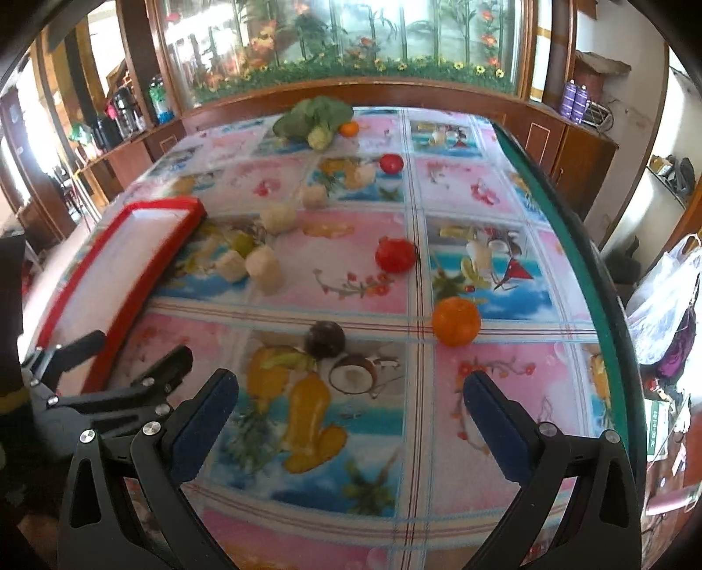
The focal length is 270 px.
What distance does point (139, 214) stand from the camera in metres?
0.330

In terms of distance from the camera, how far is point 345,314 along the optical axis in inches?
8.29

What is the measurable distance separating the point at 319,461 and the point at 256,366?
8.4 cm

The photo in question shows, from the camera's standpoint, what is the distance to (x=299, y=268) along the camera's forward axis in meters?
0.242

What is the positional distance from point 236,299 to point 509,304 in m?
0.240

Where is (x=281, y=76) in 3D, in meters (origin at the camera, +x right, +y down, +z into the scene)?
(-0.320, -1.024, 0.944)

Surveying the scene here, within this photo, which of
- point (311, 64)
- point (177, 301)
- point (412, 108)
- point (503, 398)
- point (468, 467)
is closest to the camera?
point (503, 398)

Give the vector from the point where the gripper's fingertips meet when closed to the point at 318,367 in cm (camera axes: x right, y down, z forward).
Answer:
(-2.2, 1.6, 5.7)

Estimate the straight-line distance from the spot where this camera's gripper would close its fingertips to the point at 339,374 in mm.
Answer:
57

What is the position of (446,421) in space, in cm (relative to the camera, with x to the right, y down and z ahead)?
(6.5, 8.5, 15.5)

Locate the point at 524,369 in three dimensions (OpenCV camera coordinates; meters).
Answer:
(0.135, 0.059, 0.169)

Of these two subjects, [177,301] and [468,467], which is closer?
[468,467]

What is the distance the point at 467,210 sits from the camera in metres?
0.280

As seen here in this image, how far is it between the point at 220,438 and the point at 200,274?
166mm

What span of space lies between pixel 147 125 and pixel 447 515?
74.35 inches

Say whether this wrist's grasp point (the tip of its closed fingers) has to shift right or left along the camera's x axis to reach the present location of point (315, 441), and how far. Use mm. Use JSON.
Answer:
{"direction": "left", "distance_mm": 22}

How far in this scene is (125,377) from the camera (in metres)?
0.181

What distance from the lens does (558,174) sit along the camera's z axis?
93.8cm

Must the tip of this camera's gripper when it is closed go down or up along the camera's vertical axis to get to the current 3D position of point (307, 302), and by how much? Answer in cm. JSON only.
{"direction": "up", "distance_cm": 2.9}

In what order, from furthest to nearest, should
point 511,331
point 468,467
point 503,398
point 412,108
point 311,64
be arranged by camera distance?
point 311,64
point 412,108
point 511,331
point 468,467
point 503,398

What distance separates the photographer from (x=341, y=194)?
1.010 ft

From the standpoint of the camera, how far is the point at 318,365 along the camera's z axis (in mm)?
187

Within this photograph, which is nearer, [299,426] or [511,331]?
[299,426]

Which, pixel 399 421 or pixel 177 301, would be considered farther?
pixel 177 301

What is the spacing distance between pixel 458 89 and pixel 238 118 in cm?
107.0

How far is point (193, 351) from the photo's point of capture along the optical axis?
0.198m

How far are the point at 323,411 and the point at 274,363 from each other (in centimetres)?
5.2
